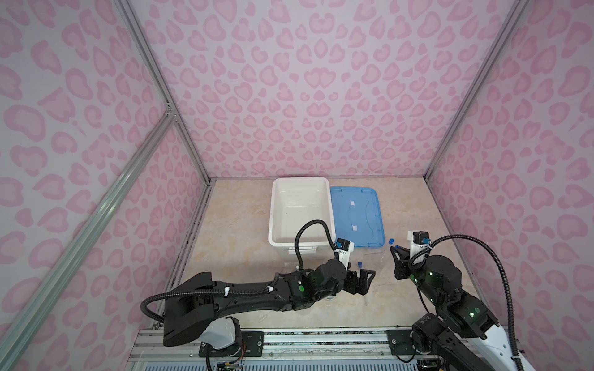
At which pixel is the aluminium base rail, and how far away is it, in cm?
(349, 349), 73.8 cm
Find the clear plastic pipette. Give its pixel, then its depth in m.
(260, 320), 0.803 m
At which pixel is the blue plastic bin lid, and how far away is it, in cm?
(357, 219), 106.3 cm
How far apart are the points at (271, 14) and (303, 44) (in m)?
0.130
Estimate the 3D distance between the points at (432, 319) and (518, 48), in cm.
88.6
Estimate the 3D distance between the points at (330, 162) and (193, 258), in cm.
77.1
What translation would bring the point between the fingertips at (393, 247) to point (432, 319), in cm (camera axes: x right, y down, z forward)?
8.8, 19.4, -6.9
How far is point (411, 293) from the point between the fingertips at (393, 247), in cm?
25.5
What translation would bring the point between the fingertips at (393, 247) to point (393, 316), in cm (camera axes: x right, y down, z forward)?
2.7, 25.5, 6.9
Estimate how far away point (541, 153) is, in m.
0.677
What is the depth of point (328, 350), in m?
0.739
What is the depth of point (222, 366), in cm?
72.2
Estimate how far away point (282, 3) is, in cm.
72.4
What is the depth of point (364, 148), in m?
1.129
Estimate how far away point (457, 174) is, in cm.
105.0
